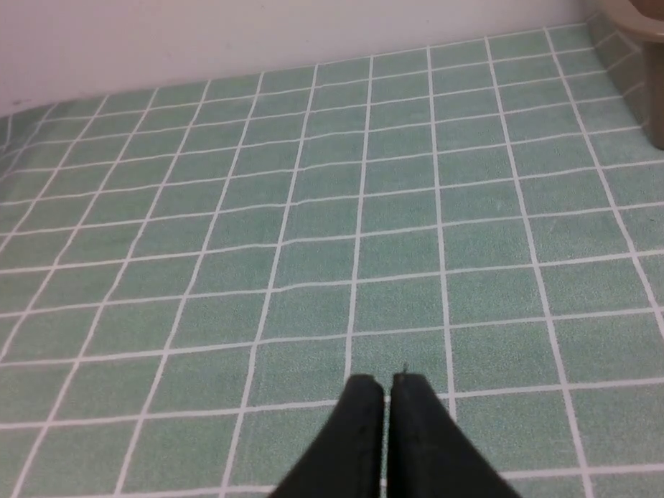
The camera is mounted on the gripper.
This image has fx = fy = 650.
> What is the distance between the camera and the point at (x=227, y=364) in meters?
0.401 meters
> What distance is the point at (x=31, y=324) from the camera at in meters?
0.468 meters
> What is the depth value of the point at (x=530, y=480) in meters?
0.303 meters
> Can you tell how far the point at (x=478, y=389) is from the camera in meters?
0.347 meters
